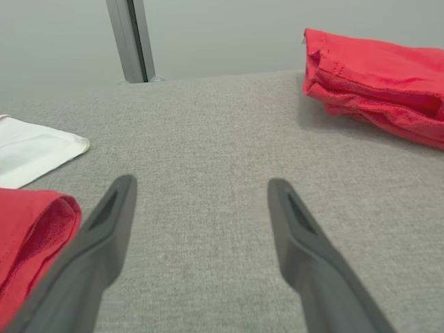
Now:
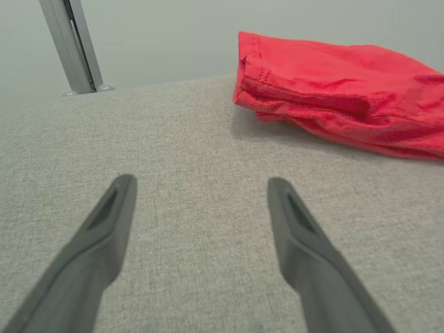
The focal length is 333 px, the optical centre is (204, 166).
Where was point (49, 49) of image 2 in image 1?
[109, 40]
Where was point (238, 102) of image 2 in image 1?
[309, 93]
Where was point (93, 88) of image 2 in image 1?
[145, 79]
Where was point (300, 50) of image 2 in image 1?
[369, 48]
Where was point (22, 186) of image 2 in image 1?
[106, 158]
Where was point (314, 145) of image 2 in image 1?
[380, 139]
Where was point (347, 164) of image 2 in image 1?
[414, 159]
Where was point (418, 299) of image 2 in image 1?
out of view
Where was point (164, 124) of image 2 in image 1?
[231, 112]
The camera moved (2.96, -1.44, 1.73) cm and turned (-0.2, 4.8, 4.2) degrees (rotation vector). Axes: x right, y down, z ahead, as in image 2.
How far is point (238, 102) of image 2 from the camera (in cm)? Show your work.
Same point in image 1: (309, 93)
Lens distortion: small
Without the rotation = (309, 93) rotated by (0.2, -4.8, -4.2) degrees = (274, 87)
Disparity in x = 274 - 238 = 36 px
Pixels from centre = 274 - 204 = 70 px
Depth = (focal length · move right - pixels from centre · move ahead) / disparity = (333 · 2.96 - 70 · 1.73) / 36 = (985.68 - 121.1) / 36 = 864.58 / 36 = 24.0 cm
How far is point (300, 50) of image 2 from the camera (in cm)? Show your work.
Same point in image 1: (369, 48)
Lens distortion: small
Without the rotation = (369, 48) rotated by (0.2, -4.8, -4.2) degrees = (327, 41)
Disparity in x = 327 - 300 = 27 px
Pixels from centre = 327 - 204 = 123 px
Depth = (focal length · move right - pixels from centre · move ahead) / disparity = (333 · 2.96 - 123 · 1.73) / 27 = (985.68 - 212.79) / 27 = 772.89 / 27 = 28.6 cm
